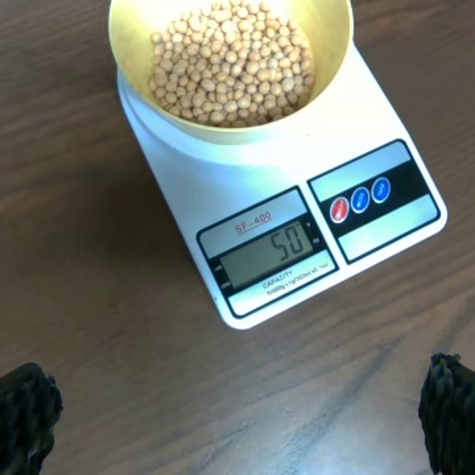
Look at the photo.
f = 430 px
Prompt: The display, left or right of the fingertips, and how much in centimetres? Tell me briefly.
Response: Should be 2.3 cm right.

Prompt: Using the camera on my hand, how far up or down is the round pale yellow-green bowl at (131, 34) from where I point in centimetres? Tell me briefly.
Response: Shift 7.0 cm up to line up.

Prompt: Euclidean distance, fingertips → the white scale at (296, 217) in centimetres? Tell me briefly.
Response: My estimate: 16.7 cm.

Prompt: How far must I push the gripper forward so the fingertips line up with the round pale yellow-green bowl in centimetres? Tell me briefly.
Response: About 17.2 cm.

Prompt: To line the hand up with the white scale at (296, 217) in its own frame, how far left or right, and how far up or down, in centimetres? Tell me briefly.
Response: Move 3.2 cm right and 2.8 cm down.

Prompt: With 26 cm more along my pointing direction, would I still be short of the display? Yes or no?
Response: No

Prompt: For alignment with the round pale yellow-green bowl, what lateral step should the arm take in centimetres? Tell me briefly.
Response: Best guess: 5.7 cm left.

